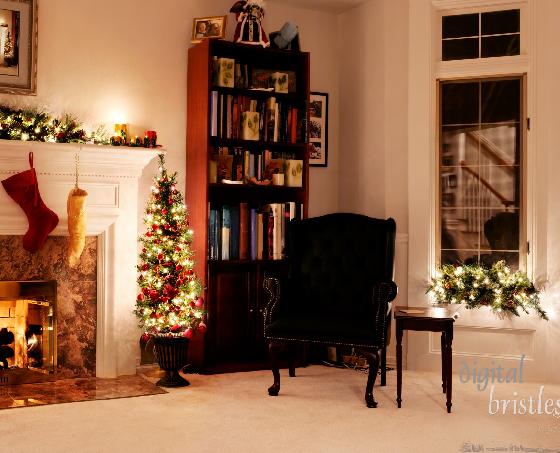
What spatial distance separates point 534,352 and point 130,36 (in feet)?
11.7

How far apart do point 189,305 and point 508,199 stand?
2353 mm

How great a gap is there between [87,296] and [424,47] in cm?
295

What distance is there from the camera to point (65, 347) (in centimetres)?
375

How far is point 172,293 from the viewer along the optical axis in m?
3.65

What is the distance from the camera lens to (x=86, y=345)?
381cm

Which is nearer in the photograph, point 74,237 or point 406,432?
point 406,432

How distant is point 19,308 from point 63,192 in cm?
79

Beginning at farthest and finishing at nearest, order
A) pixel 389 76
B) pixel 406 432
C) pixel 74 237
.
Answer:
pixel 389 76
pixel 74 237
pixel 406 432

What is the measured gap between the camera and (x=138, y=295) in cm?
371

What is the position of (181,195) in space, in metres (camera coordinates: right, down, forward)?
(-0.71, -0.22, 4.21)

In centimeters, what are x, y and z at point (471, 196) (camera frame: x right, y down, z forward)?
(139, -22, 422)

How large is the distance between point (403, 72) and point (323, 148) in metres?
0.87

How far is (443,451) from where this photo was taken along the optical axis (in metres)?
2.62

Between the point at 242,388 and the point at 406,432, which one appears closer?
the point at 406,432

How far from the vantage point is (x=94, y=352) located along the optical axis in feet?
12.6

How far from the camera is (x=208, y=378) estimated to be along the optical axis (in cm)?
387

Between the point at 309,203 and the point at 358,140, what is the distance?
0.64m

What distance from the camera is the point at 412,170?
4.26 m

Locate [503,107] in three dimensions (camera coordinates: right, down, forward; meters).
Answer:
(1.60, -0.85, 4.16)

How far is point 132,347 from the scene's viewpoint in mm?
3936

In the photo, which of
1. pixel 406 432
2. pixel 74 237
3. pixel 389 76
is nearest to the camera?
pixel 406 432
